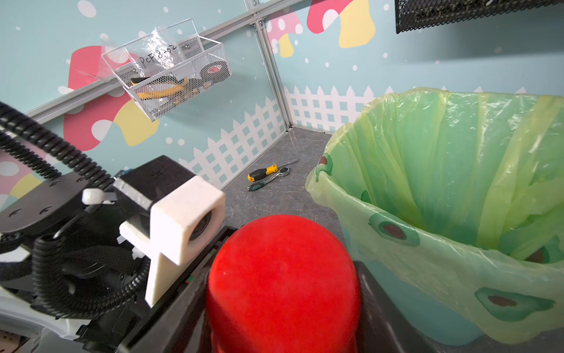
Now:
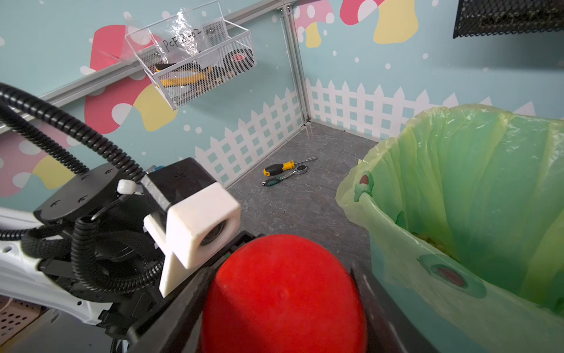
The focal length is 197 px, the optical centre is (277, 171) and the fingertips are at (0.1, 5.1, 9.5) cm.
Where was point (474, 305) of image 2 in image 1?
[416, 256]
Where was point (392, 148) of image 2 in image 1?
[348, 132]
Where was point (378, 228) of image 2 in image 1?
[337, 203]
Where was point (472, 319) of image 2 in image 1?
[420, 271]
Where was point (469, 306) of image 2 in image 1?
[414, 259]
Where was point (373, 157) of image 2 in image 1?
[332, 141]
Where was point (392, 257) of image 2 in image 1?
[354, 230]
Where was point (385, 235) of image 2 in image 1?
[343, 208]
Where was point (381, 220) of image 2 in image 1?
[337, 194]
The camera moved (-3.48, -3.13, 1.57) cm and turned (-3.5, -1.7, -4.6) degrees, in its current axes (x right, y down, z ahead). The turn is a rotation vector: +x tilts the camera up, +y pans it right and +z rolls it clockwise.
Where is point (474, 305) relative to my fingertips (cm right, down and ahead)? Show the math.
In image 1: (416, 256)
Lens distortion: small
Without the rotation = (416, 256) rotated by (3.5, 1.7, 4.6) degrees = (414, 255)
Disparity in x = 414 - 474 = -60 px
Pixels from centre = 414 - 277 = 137 px
Depth = (focal length · move right - pixels from centre · move ahead) / disparity = (197 · (-3.48) - 137 · 1.57) / (-60) = (-685.56 - 215.09) / (-60) = -900.65 / (-60) = 15.0 cm
Right of the camera ≈ 15.0 cm
Down from the camera ≈ 9.6 cm
From the fingertips = (right, down, depth) - fingertips = (15.0, 9.6, 15.0) - (0.1, 5.1, 9.5) = (14.9, 4.5, 5.5) cm
Between the fingers? no
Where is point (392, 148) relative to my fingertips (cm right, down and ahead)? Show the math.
In image 1: (348, 132)
Lens distortion: small
Without the rotation = (348, 132) rotated by (3.5, 1.7, 4.6) degrees = (359, 125)
Disparity in x = 359 - 392 = -33 px
Pixels from centre = 359 - 277 = 82 px
Depth = (focal length · move right - pixels from centre · move ahead) / disparity = (197 · (-3.48) - 82 · 1.57) / (-33) = (-685.56 - 128.74) / (-33) = -814.3 / (-33) = 24.7 cm
Right of the camera ≈ 14.4 cm
Down from the camera ≈ -2.6 cm
From the fingertips = (right, down, depth) - fingertips = (14.4, -2.6, 24.7) - (0.1, 5.1, 9.5) = (14.3, -7.7, 15.2) cm
Between the fingers? no
